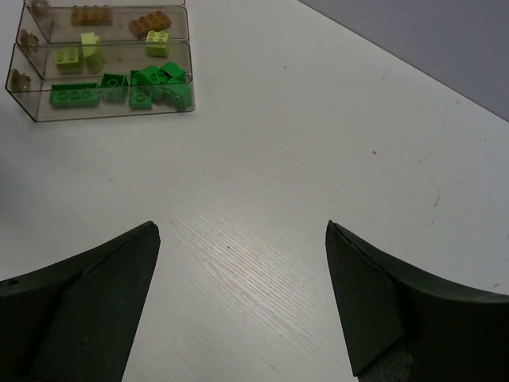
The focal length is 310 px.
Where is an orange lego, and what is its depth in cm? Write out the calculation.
Position in the image: (156, 21)
Edges: (132, 31), (167, 16)
Size in the image = sqrt((167 - 132)**2 + (31 - 16)**2) = 38 px
Physical size ~ 6.6 cm
Distance from the camera = focal length * physical size / size in the image = 310 * 6.6 / 38 = 53.8 cm
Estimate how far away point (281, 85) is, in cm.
50.8
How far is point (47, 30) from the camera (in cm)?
49.1
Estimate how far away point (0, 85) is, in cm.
45.4
